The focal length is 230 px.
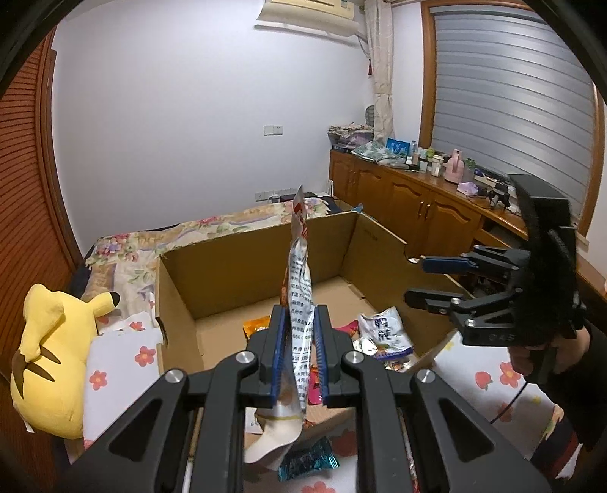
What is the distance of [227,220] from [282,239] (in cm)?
97.1

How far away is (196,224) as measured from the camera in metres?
1.165

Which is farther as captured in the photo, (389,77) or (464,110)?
(389,77)

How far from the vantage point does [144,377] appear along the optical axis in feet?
0.743

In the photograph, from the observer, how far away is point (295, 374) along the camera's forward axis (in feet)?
0.341

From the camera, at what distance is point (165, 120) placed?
4.413 ft

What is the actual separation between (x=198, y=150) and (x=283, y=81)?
0.923 meters

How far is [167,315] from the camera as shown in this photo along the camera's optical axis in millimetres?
203

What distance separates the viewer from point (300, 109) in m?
1.791

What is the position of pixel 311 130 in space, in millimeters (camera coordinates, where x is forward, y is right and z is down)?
(1945, 87, -1120)

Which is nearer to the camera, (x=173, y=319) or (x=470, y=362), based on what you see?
(x=173, y=319)

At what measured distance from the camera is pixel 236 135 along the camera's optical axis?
1690 millimetres

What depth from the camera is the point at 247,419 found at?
0.657 ft

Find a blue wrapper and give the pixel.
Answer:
(309,460)

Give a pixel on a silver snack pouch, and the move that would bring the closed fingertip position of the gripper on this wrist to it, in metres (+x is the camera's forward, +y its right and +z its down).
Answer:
(299, 288), offset (-0.015, -0.001, -0.017)

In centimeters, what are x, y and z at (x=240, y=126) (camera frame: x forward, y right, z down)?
(166.4, -50.0, -102.4)

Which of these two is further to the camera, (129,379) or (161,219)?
(161,219)

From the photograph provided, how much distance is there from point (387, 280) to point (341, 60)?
229.1 centimetres

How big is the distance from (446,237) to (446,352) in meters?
1.192
